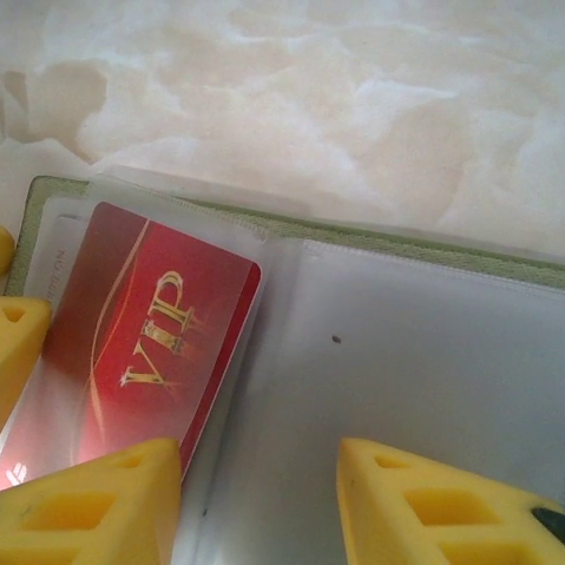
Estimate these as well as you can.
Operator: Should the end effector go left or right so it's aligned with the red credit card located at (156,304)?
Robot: left
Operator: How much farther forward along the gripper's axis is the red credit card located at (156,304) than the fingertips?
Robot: 27 mm
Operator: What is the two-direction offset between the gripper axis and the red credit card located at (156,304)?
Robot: 24 mm left; 21 mm up
